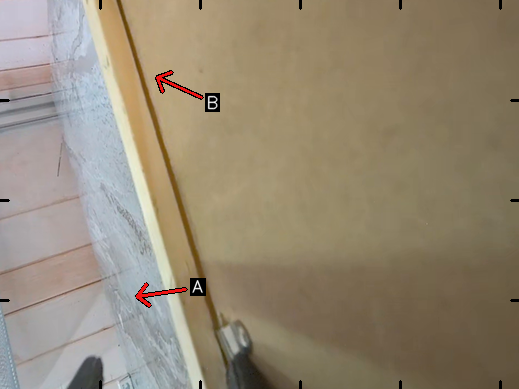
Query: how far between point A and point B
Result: Approx. 20.4 centimetres
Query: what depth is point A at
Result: Approx. 26.5 centimetres
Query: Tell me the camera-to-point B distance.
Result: Approx. 10.0 centimetres
